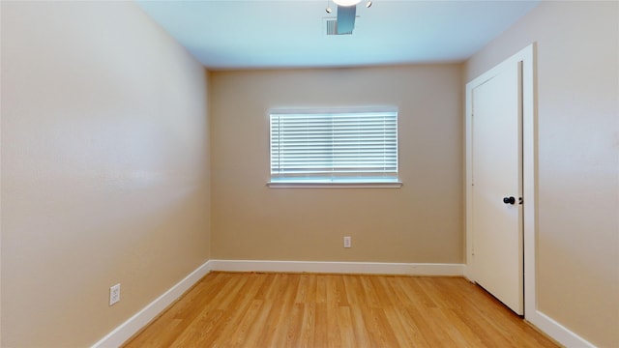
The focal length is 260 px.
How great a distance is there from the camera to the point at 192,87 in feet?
9.14

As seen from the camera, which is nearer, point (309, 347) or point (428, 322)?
point (309, 347)

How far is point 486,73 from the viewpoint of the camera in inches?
98.7

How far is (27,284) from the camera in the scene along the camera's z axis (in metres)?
1.23

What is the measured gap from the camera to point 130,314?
1.89m

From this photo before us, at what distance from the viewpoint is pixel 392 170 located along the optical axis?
307 cm

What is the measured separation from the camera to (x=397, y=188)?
9.93 feet

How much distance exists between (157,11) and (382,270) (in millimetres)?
3322

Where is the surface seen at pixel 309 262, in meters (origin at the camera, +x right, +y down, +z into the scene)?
(0.01, 1.07, 3.10)

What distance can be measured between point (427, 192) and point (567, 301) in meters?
1.47

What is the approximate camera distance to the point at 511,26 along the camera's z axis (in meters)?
2.21

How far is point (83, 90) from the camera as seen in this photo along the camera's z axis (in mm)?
1508

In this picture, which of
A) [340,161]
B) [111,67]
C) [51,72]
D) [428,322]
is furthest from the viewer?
[340,161]

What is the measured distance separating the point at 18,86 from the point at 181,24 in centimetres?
135

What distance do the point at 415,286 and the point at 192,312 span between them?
2.18 m

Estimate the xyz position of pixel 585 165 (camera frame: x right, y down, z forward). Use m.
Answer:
(1.73, -0.05, 1.61)

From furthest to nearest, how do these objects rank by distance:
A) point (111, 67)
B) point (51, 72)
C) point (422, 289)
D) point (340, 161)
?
point (340, 161), point (422, 289), point (111, 67), point (51, 72)

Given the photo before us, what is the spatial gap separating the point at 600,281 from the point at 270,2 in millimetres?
2809

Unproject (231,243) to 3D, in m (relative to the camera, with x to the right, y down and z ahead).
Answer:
(-0.97, 0.86, 3.18)

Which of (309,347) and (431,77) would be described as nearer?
(309,347)

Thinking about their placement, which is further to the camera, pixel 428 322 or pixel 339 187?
pixel 339 187

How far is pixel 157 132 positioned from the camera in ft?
7.16

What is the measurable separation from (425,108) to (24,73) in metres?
3.26
